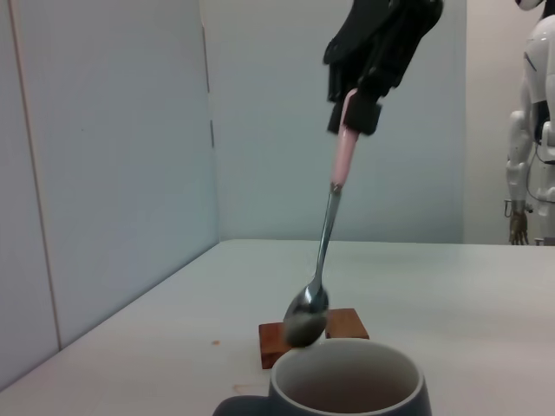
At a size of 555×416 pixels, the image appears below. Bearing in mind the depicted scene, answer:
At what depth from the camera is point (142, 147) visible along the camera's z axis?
767mm

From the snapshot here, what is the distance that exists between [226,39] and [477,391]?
2.465 ft

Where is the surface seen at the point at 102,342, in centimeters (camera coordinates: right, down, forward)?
(-19.2, 15.1, 60.5)

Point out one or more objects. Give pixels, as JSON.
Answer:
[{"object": "pink spoon", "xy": [323, 260]}]

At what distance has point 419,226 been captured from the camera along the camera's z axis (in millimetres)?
939

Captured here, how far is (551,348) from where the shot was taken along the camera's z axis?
1.695ft

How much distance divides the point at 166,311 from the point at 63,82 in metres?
0.303

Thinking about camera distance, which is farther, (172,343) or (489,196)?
(489,196)

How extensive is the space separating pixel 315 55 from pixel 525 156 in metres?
2.276

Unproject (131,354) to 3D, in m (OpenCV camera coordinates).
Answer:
(-0.151, 0.155, 0.571)

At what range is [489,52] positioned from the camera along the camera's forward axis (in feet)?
9.126

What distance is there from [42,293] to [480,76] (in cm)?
274.5

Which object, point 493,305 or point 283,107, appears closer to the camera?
point 493,305

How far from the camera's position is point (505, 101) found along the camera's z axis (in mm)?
2811

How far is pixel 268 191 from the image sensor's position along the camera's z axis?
1.014m

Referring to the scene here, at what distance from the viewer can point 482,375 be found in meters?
0.478

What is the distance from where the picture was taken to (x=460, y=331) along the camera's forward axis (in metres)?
0.567

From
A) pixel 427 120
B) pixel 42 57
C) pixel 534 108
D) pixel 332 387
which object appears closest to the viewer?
pixel 332 387
